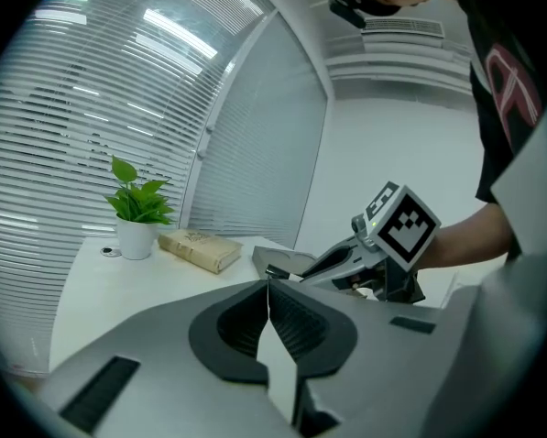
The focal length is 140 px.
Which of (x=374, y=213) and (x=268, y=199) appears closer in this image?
(x=374, y=213)

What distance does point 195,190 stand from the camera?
1.560 feet

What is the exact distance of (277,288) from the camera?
3.70 inches

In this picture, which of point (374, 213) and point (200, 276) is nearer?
point (374, 213)

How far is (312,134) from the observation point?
1.155 metres

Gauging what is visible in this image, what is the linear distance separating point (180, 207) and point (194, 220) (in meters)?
0.084

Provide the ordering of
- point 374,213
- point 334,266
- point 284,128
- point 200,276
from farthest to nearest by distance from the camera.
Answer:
point 284,128 > point 200,276 > point 334,266 > point 374,213

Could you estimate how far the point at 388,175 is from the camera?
110.0cm

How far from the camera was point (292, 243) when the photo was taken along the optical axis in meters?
1.345

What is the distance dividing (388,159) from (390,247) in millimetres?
1556

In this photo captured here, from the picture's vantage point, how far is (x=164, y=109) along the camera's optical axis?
292 millimetres

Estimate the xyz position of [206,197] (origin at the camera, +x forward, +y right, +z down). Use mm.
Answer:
(522, -271, -87)

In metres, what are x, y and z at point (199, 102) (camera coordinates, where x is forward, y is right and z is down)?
(0.366, -0.263, -0.420)

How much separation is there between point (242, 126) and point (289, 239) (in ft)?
3.270

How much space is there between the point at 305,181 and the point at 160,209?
1171mm

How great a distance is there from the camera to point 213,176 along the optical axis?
20.63 inches

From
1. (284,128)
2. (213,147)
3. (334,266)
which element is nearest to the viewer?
(334,266)

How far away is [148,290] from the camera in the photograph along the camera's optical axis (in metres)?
0.176

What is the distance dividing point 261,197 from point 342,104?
5.474 ft

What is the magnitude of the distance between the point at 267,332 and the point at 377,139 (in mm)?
1785

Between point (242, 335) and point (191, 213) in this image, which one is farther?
point (191, 213)

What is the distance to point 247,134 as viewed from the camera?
0.599m

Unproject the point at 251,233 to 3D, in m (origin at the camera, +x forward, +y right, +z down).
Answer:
(0.806, -0.130, 0.084)
